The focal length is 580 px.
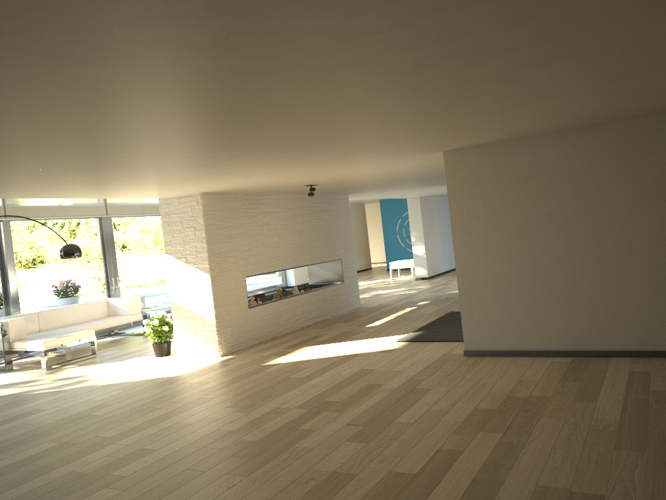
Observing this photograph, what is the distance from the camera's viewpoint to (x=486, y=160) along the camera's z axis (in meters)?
5.32

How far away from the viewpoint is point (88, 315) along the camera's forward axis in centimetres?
928

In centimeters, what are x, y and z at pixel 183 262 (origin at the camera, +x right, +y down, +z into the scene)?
(-180, 15, 706)

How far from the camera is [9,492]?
3428 mm

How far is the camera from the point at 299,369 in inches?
229

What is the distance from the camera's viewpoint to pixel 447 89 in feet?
9.74

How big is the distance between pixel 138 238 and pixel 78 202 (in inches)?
57.4

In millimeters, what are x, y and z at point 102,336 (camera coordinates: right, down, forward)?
(-3857, 1452, 9768)

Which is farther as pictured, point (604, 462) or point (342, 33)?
point (604, 462)

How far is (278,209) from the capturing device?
26.9ft

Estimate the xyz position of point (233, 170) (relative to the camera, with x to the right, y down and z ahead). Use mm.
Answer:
(-879, -707, 5167)

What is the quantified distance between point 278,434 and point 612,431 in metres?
2.05

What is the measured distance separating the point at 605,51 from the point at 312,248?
21.6ft

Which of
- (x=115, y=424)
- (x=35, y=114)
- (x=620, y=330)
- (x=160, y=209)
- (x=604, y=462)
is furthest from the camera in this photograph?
(x=160, y=209)

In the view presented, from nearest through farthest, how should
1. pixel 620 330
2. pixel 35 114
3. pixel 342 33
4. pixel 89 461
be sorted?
pixel 342 33 → pixel 35 114 → pixel 89 461 → pixel 620 330

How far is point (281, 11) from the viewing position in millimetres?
1709

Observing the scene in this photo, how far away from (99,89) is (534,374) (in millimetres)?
3836

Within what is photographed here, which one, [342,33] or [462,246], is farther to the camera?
[462,246]

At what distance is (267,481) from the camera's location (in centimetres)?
317

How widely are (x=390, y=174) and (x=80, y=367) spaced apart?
4.53 metres

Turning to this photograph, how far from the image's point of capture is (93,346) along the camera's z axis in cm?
795

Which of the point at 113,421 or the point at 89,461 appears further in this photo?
the point at 113,421

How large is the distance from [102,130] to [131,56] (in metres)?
1.18
